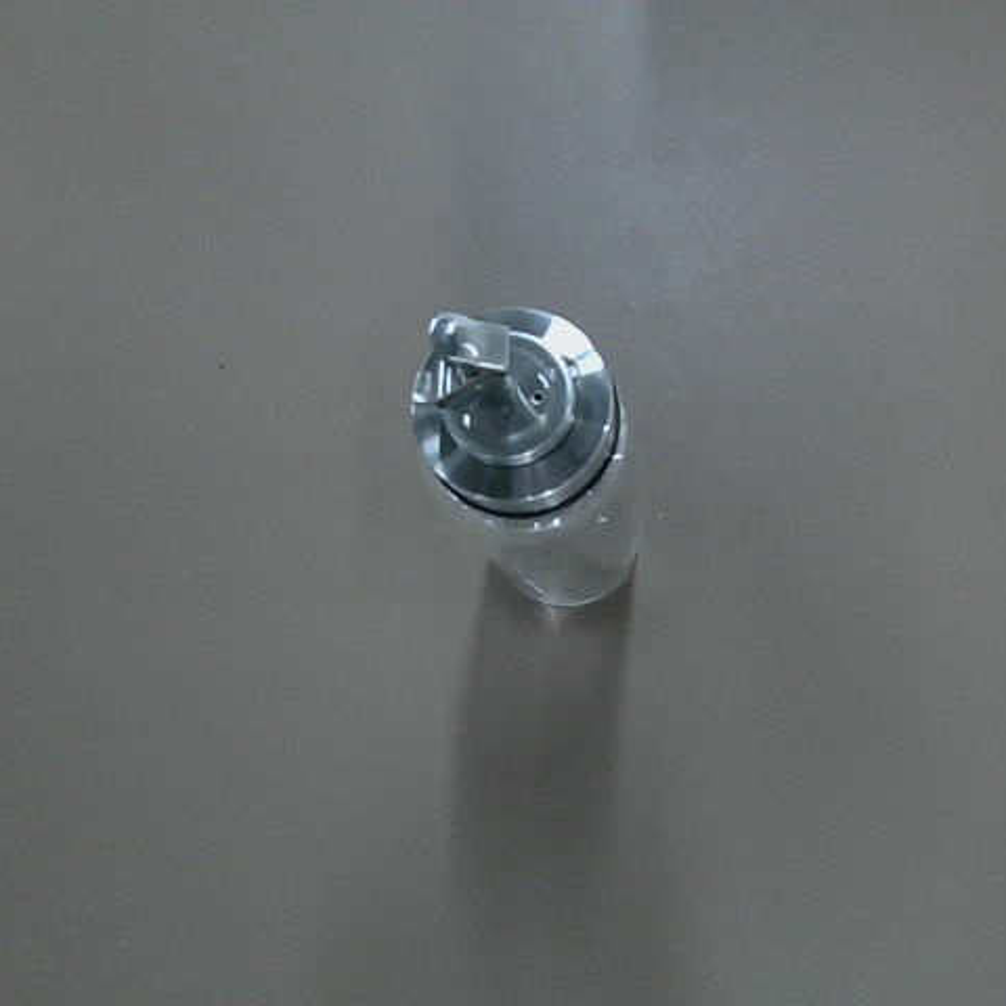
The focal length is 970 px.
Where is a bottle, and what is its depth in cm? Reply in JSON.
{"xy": [516, 407], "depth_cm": 23.1}
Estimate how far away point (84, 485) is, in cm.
42.1
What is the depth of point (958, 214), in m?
0.42
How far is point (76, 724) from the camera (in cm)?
39.9
